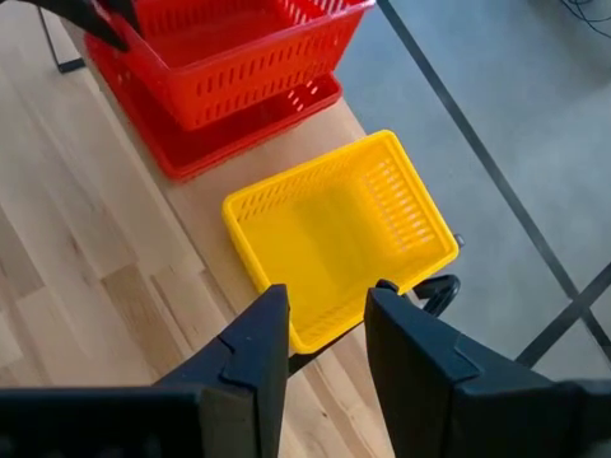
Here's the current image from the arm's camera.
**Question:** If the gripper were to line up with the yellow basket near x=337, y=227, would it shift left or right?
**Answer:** Right.

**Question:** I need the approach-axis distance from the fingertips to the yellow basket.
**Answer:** About 237mm.

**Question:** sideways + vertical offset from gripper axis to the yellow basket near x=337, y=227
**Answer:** Right: 30mm / down: 67mm.

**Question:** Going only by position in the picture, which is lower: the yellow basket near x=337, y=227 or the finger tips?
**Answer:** The finger tips.

